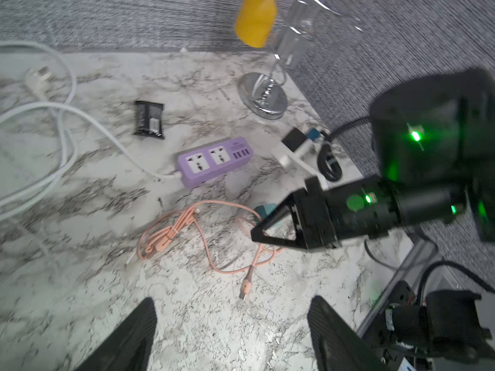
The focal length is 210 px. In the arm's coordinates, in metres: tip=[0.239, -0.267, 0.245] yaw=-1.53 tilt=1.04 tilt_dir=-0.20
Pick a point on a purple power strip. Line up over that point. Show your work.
Purple power strip: at (208, 161)
Spot straight below the gripper: (165, 312)
Error right in the picture ≈ 0.039 m
Error up in the picture ≈ 0.225 m
Picture right, in the arm's axes = (cos(yaw), sin(yaw)) = (cos(-1.53), sin(-1.53)) = (0.041, -0.999)
Picture up, in the arm's axes = (-sin(yaw), cos(yaw)) = (0.999, 0.041)
Move = error right × picture right + error up × picture up = 0.039 × (0.041, -0.999) + 0.225 × (0.999, 0.041) = (0.226, -0.030) m
Target = tip + move = (0.239, -0.267) + (0.226, -0.030) = (0.465, -0.297) m
Length of the move = √(0.226² + (-0.030)²) = 0.228 m
Lined up to begin with (within 0.02 m)? 0.228 ≥ 0.02, so no
